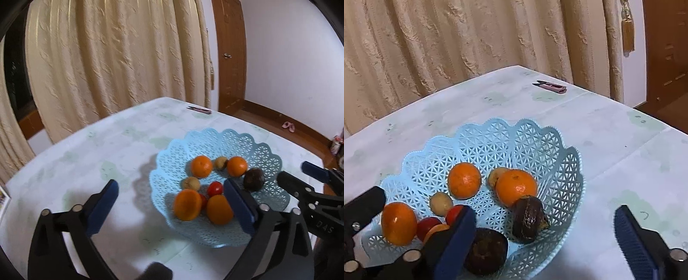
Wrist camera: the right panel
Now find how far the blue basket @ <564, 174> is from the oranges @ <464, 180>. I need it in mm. 105 mm
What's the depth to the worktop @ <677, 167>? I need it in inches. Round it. 8 in
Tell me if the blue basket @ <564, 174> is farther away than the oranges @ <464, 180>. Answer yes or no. no
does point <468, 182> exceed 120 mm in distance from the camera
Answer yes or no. yes
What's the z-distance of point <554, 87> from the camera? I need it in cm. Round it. 45 cm
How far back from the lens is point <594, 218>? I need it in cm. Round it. 19 cm
